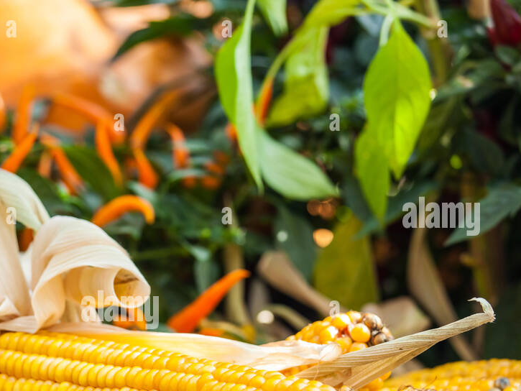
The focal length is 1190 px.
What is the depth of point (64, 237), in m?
0.547
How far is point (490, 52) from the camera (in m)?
0.704
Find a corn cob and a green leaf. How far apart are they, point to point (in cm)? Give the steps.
Corn cob: pixel (156, 389), depth ≈ 49.7 cm
Green leaf: pixel (397, 96), depth ≈ 63.7 cm
Gap in the image plane ≈ 20.1 cm
Depth gap = 63.7 − 49.7 = 14.0 cm
Total distance = √(gap in the image plane² + depth gap²) = √(20.1² + 14.0²) = 24.5 cm
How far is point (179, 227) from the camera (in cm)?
73.5
